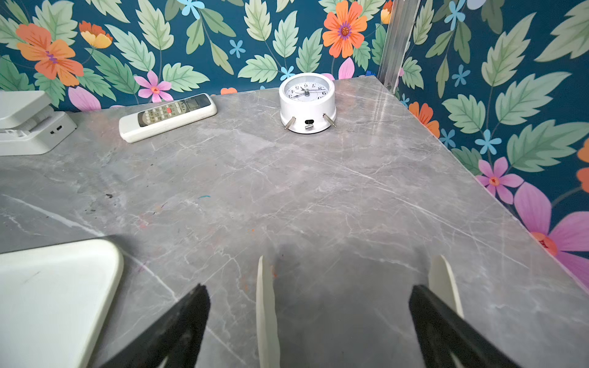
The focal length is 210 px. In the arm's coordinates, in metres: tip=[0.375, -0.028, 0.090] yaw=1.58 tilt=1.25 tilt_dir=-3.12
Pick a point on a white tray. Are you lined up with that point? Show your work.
White tray: pixel (78, 265)
Where the gripper would land if it went straight down: (310, 333)
Gap right in the image ≈ -0.204 m
Gap up in the image ≈ 0.049 m
Image right, in the arm's axes = (cos(yaw), sin(yaw)) = (cos(1.58), sin(1.58)) = (-0.009, 1.000)
Image up, in the arm's axes = (-sin(yaw), cos(yaw)) = (-1.000, -0.009)
Move = gap right · image right + gap up · image up = -0.204 · (-0.009, 1.000) + 0.049 · (-1.000, -0.009) = (-0.047, -0.204) m
Target = tip + move = (0.375, -0.028) + (-0.047, -0.204) = (0.328, -0.232) m
Length of the move = √((-0.047)² + (-0.204)²) = 0.209 m
Lined up (within 0.02 m)? 0.209 ≥ 0.02, so no
